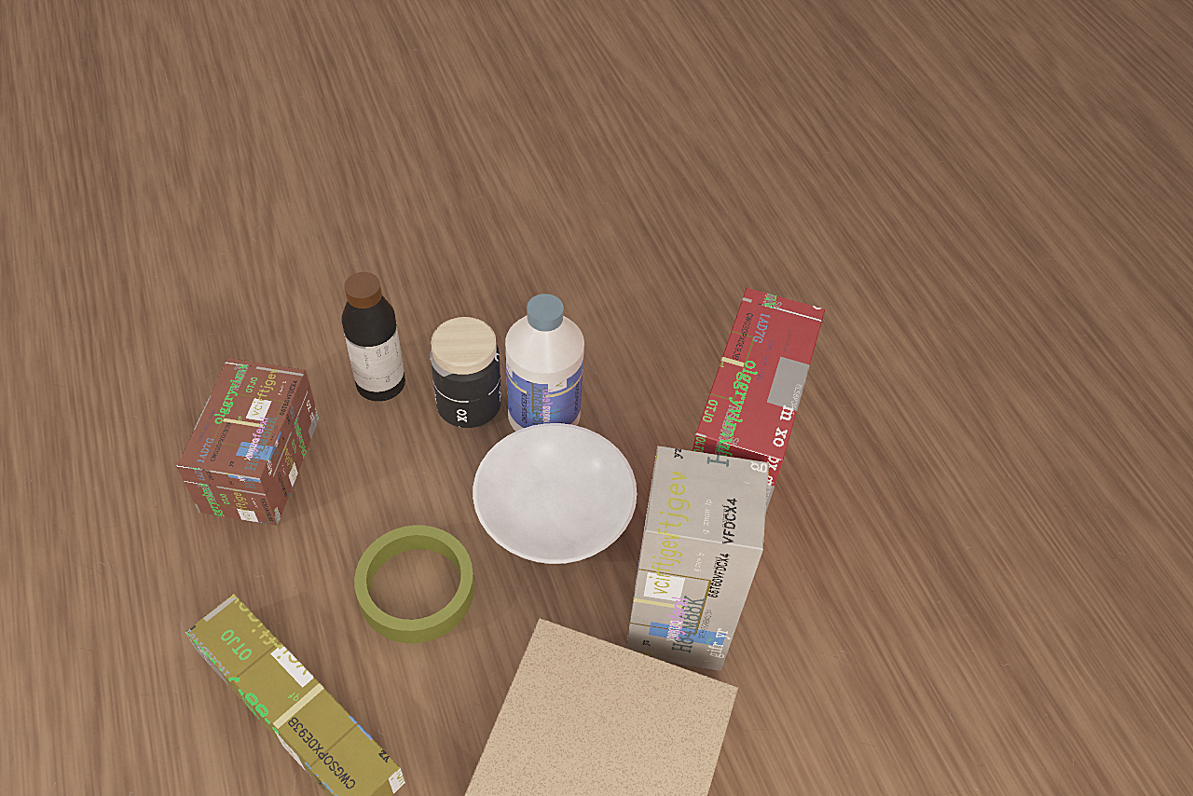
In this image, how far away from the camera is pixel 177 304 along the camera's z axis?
106.5 centimetres

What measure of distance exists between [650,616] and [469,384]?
26.4cm

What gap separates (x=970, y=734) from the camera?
2.755 feet

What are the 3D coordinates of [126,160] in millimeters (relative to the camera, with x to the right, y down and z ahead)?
(-516, -260, 1184)

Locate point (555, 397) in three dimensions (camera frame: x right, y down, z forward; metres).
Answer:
(-0.035, 0.000, 0.933)

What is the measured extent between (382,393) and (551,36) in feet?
1.934

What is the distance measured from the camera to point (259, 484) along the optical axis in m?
0.869

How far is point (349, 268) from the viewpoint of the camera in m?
1.103

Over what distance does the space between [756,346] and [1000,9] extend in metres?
0.890

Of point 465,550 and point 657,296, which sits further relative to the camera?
point 657,296

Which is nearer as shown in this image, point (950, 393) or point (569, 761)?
point (569, 761)

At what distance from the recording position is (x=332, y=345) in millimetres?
1042

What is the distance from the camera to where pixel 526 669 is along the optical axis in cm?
78.7

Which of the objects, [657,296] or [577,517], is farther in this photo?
[657,296]

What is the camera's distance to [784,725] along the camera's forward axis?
2.748 feet

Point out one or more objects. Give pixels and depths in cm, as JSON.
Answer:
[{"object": "jar", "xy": [466, 372], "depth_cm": 92.3}]

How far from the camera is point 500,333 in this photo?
1.061m

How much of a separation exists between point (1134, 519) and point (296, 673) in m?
0.729
